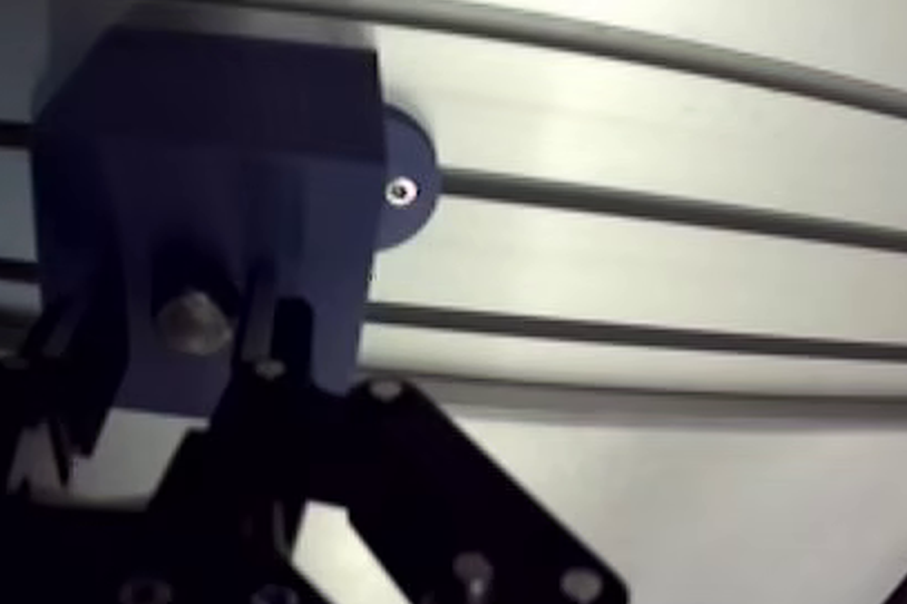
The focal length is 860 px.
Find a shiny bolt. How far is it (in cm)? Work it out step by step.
Pixel: (192, 317)
Edges: (169, 300), (219, 351)
Size in pixels = √((219 - 169)² + (351 - 300)²) = 71 px
Physical size ≈ 1.6 cm
Depth = focal length · physical size / size in pixels = 860 · 1.6 / 71 = 19.4 cm
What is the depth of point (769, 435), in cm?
29.0
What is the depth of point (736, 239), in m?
0.259
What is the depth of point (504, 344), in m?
0.281
